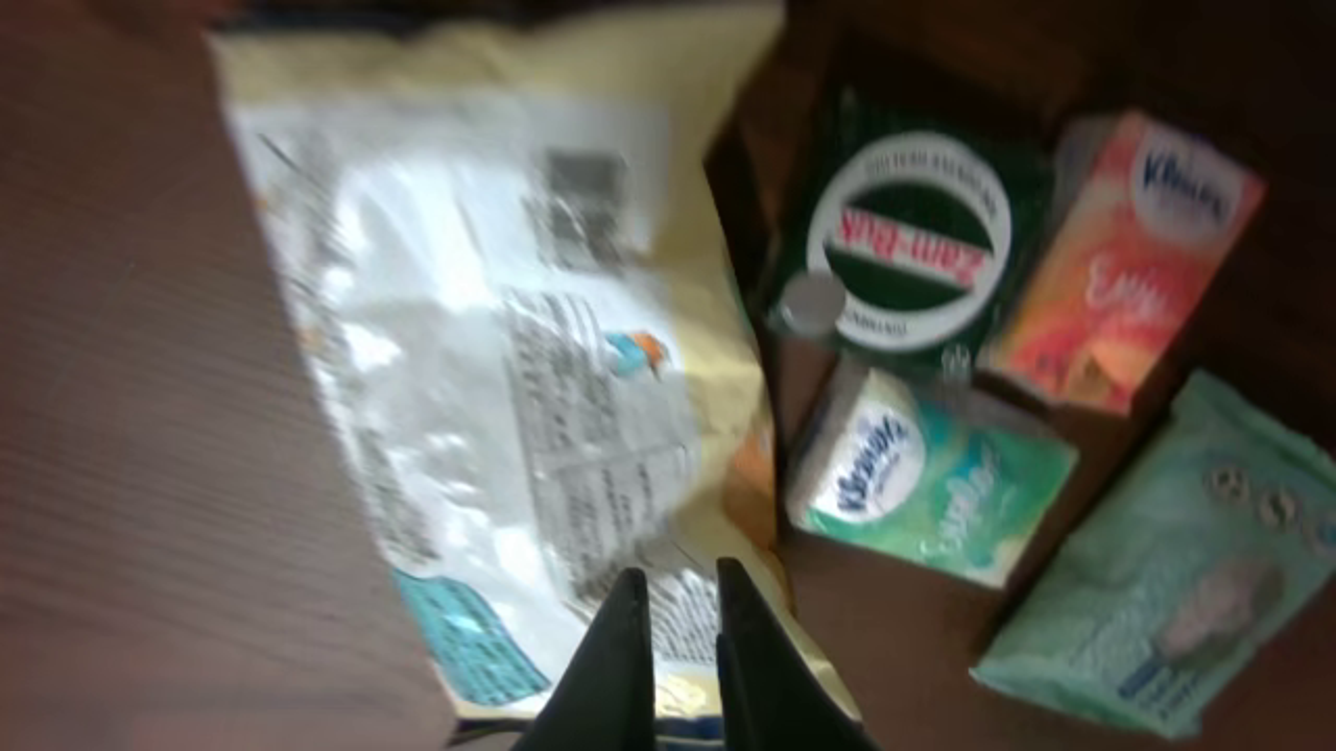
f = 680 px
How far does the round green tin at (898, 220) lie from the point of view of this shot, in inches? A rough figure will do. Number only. 7
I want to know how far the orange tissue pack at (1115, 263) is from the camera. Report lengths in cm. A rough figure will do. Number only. 18
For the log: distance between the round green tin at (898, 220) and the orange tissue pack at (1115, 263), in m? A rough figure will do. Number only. 0.06
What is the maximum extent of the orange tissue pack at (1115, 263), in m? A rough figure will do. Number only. 0.08
